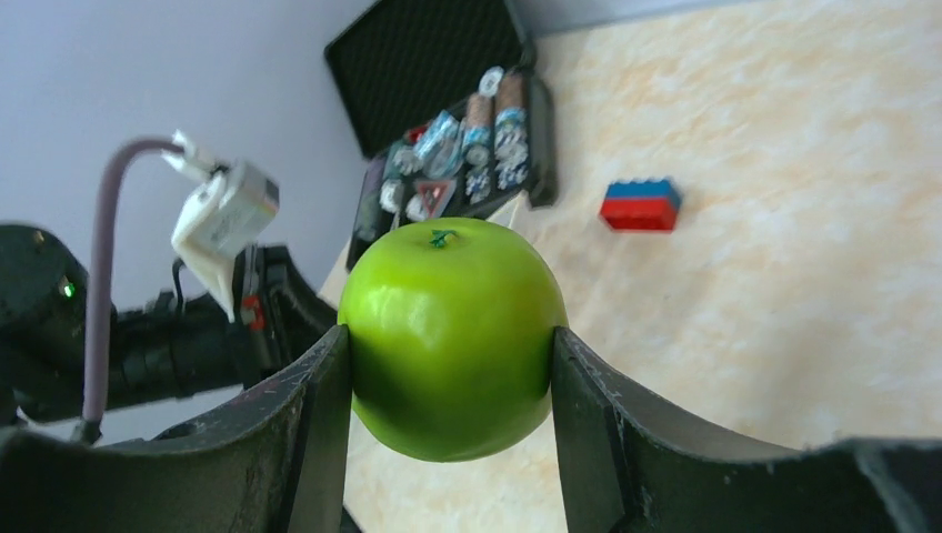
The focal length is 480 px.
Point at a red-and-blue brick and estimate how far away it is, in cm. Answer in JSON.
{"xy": [641, 205], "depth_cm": 44.3}
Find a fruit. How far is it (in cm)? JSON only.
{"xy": [450, 333], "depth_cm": 12.4}
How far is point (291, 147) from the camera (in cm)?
81.3
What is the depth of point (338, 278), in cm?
81.8
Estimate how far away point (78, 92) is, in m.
0.626
